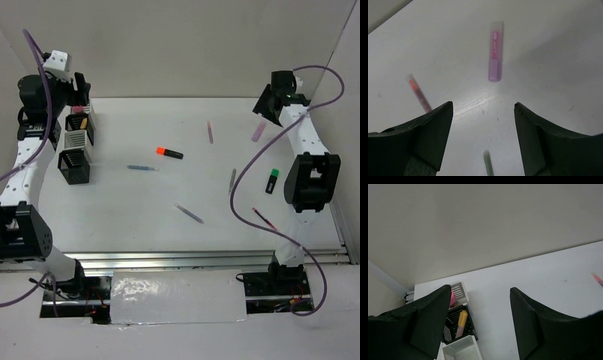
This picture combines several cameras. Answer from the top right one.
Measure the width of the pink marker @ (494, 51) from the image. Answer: 25 millimetres
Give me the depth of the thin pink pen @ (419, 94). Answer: 345 millimetres
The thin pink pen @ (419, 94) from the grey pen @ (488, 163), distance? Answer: 229 millimetres
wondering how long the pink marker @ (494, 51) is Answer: 122 millimetres
